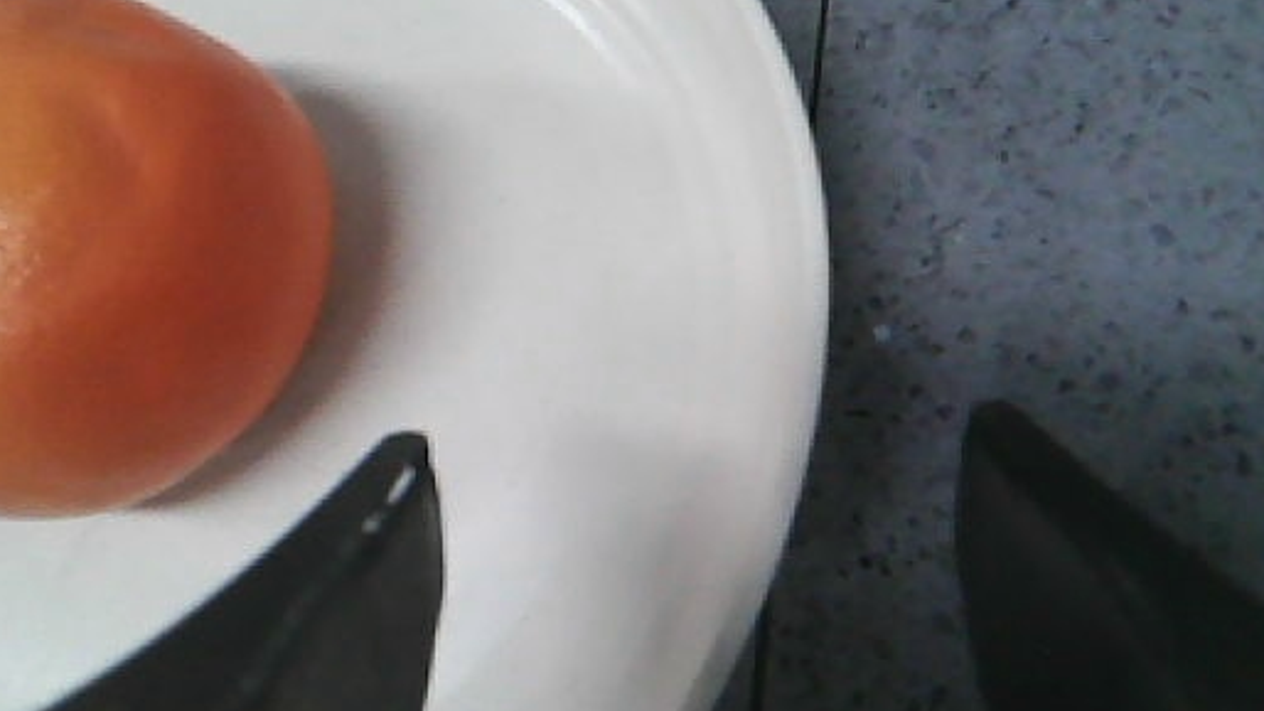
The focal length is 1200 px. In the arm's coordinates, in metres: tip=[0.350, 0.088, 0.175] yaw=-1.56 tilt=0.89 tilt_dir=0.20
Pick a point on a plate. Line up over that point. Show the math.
Plate: at (534, 65)
Going straight down, the gripper lands at: (753, 553)
Offset right in the image ≈ -0.034 m
Offset up in the image ≈ 0.080 m
Image right, in the arm's axes = (cos(yaw), sin(yaw)) = (cos(-1.56), sin(-1.56)) = (0.011, -1.000)
Image up, in the arm's axes = (-sin(yaw), cos(yaw)) = (1.000, 0.011)
Move = offset right · image right + offset up · image up = -0.034 · (0.011, -1.000) + 0.080 · (1.000, 0.011) = (0.080, 0.035) m
Target = tip + move = (0.350, 0.088) + (0.080, 0.035) = (0.430, 0.123) m
Length of the move = √(0.080² + 0.035²) = 0.087 m
Lined up before moving (within 0.02 m)? 0.087 ≥ 0.02, so no
